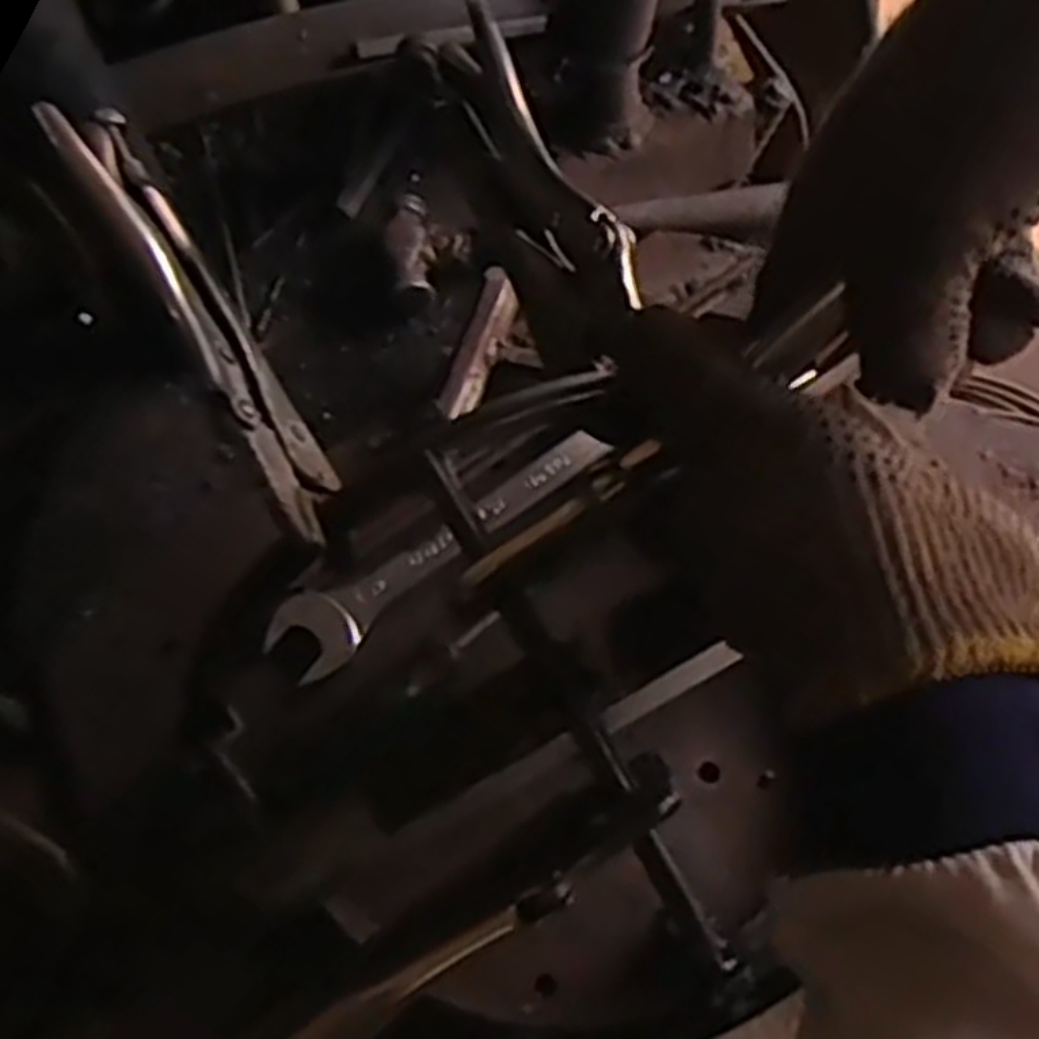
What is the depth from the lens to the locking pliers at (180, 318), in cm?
35.7
